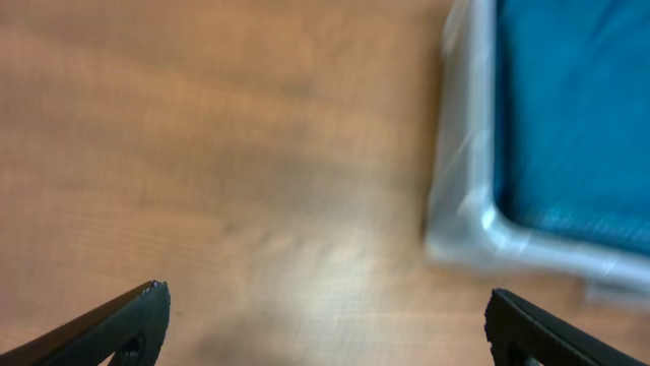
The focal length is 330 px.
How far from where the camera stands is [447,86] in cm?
40.5

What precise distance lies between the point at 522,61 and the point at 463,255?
0.585 ft

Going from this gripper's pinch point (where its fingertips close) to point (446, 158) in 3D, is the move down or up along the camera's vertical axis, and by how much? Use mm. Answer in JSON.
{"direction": "up", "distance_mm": 59}

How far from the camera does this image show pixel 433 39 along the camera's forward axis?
1.490 feet

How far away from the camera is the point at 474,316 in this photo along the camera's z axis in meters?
0.315

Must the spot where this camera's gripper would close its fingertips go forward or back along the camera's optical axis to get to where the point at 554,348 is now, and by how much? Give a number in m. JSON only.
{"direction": "back", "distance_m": 0.028}

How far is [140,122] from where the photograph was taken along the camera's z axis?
0.354m

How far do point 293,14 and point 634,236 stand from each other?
1.404 feet

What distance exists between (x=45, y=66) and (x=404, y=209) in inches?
16.92

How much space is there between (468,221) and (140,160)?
1.027 feet

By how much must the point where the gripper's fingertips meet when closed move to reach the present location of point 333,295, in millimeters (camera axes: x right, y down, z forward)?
(8, 70, 213)

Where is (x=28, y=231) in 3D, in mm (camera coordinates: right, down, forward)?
(-272, 43, 299)

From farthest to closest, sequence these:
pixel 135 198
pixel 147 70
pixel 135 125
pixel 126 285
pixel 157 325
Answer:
pixel 147 70, pixel 135 125, pixel 135 198, pixel 126 285, pixel 157 325

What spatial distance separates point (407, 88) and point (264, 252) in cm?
26.4

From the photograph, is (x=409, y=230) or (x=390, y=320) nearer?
(x=390, y=320)

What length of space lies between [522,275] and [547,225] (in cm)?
12.6

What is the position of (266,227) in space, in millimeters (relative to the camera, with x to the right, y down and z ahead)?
(-59, 43, 326)

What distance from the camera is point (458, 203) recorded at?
238 millimetres

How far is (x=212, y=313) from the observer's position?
29.0 cm

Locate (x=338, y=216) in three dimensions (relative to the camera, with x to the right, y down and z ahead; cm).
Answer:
(1.2, 3.3, 33.8)

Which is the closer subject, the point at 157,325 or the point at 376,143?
the point at 157,325

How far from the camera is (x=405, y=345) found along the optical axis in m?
0.298

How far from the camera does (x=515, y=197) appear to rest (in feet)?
0.825

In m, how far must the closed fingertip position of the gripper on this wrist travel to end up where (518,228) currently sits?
0.210

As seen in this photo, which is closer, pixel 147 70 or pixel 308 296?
pixel 308 296

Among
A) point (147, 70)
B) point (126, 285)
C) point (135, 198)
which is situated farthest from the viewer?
point (147, 70)

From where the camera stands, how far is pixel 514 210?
0.821ft
